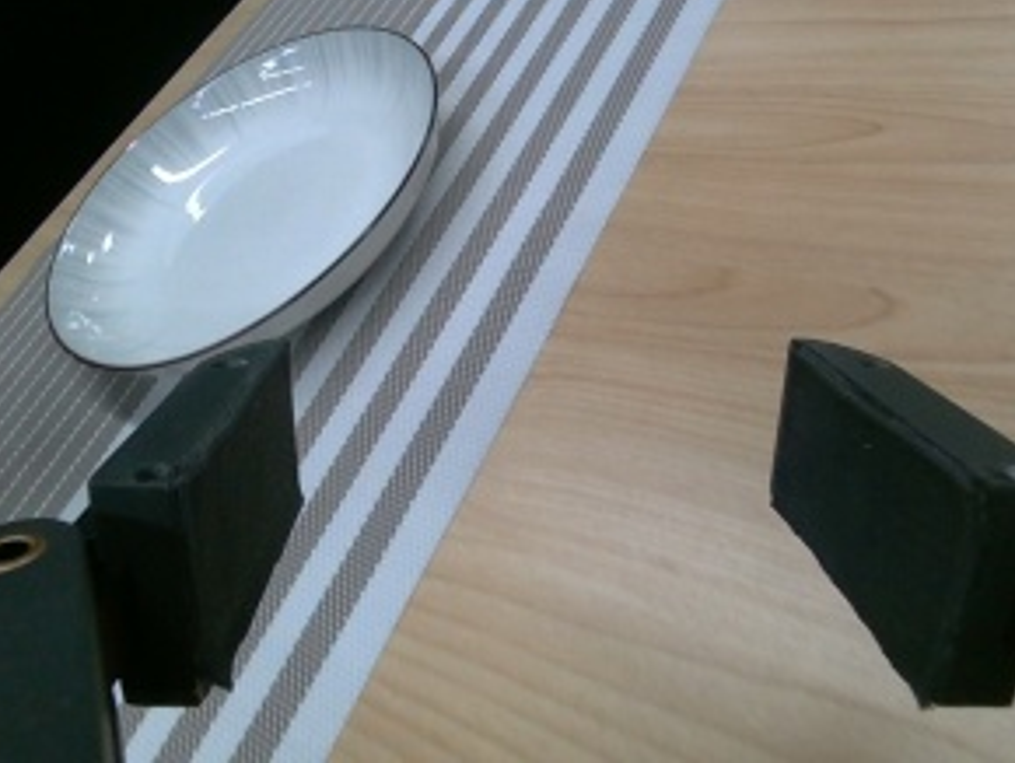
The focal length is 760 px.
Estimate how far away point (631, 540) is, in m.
0.183
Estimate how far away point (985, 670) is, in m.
0.069
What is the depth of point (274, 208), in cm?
32.9
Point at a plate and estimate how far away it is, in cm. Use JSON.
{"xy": [243, 194], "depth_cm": 34.1}
